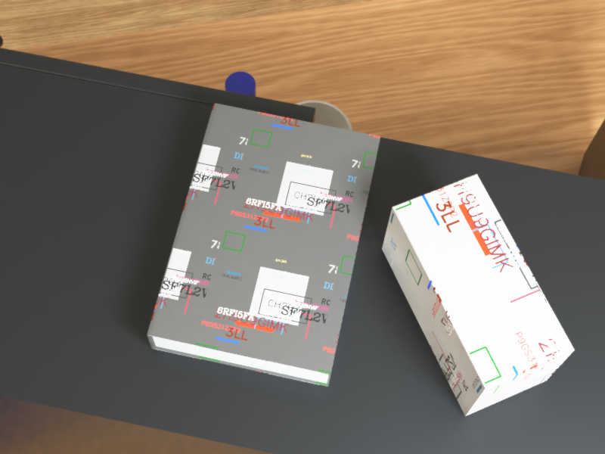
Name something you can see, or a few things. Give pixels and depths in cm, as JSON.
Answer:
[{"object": "box", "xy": [473, 294], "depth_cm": 65.7}]

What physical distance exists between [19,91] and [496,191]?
0.371 metres

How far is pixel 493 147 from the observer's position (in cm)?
124.9

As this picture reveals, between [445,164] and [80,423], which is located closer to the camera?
[80,423]

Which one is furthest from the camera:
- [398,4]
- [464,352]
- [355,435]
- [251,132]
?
[398,4]

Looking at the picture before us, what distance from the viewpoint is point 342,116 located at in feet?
3.812

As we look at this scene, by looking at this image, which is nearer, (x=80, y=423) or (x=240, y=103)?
(x=80, y=423)

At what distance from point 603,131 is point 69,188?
63.4 cm

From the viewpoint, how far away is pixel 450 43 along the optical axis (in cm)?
130.7

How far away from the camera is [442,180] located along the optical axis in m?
0.772

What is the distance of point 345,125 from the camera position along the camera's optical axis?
1.164m

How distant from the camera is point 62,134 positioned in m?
0.779

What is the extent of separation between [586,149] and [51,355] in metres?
0.769

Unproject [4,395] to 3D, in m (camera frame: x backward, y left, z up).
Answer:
(-0.699, 0.201, -0.114)

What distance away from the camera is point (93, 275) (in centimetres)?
73.5

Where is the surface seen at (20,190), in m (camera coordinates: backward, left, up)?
(-0.760, 0.208, 0.027)

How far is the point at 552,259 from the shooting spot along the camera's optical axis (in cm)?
74.8

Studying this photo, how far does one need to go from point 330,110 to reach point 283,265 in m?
0.493
